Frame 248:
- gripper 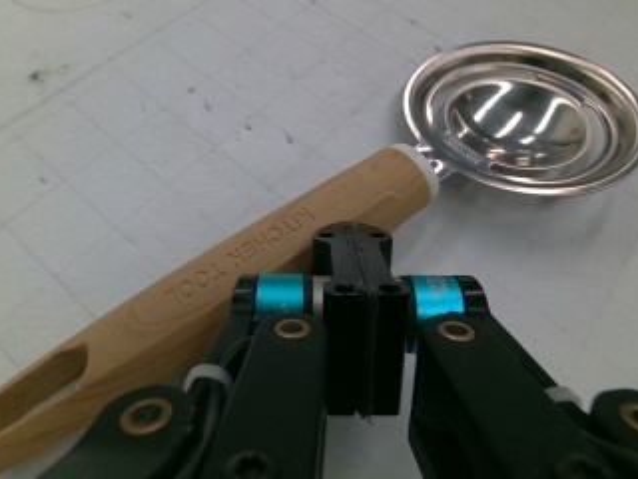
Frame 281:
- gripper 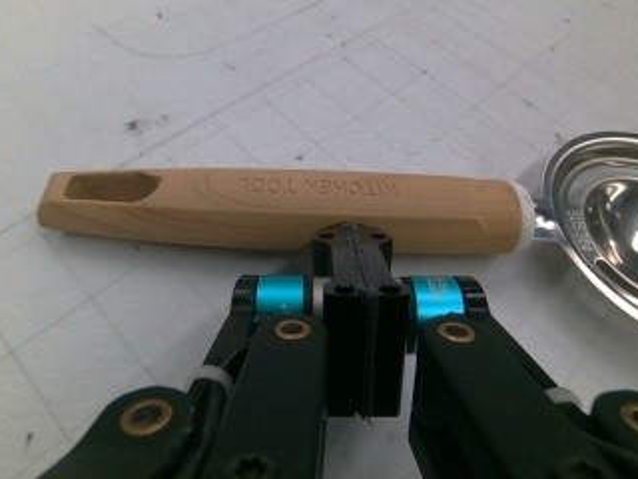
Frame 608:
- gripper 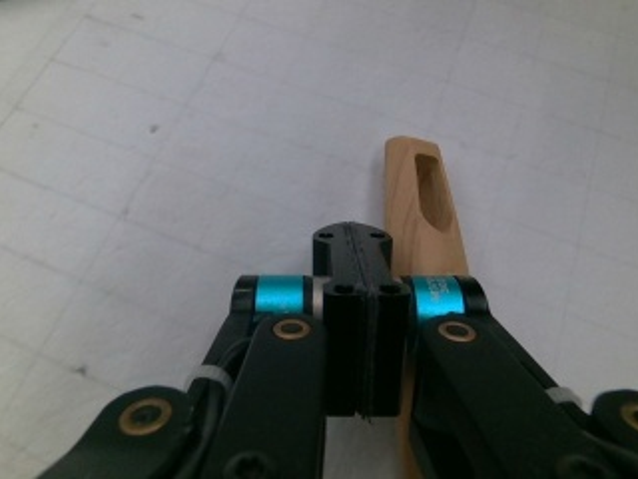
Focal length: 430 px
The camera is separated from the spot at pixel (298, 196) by 12.1 cm.
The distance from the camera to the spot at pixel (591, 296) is 11.5 cm.
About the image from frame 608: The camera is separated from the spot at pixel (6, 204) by 11.7 cm.
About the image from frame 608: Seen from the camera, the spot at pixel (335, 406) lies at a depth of 7.7 cm.
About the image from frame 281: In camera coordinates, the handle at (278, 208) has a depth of 10.7 cm.
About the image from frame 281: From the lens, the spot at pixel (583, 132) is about 16.1 cm away.
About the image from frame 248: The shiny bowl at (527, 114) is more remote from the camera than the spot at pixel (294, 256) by 5.4 cm.
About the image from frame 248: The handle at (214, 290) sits 9.6 cm from the camera.
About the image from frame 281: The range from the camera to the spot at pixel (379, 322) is 7.1 cm.
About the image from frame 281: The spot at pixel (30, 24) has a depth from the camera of 15.1 cm.
